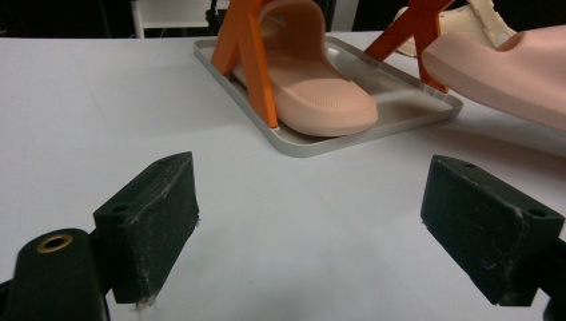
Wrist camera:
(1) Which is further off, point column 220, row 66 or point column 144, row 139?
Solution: Point column 220, row 66.
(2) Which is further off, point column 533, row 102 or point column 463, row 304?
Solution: Point column 533, row 102.
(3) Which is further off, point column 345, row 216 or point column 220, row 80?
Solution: Point column 220, row 80.
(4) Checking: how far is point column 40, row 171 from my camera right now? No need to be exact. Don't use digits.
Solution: Nineteen centimetres.
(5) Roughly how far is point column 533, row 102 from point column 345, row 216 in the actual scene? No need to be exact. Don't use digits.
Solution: Sixteen centimetres.
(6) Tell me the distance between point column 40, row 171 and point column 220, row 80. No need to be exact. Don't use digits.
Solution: Eighteen centimetres.
